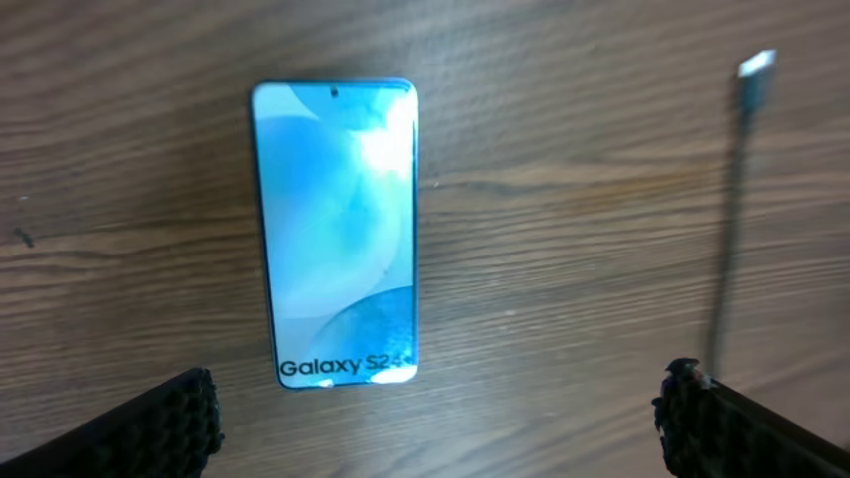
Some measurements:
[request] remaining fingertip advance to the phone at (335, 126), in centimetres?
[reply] The approach-axis offset between the TCP and the phone at (335, 126) is 12.8 centimetres.
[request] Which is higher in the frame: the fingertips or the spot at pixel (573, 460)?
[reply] In the frame, the fingertips appear higher than the spot at pixel (573, 460).
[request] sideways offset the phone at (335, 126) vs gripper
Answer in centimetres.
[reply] The side-to-side move that centers the gripper on the phone at (335, 126) is 4.1 centimetres to the left.
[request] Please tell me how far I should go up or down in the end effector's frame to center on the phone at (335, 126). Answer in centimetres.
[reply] In gripper coordinates, the vertical correction needed to align with the phone at (335, 126) is 3.2 centimetres up.
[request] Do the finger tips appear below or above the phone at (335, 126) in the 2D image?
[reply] In the 2D image, the finger tips are below the phone at (335, 126).
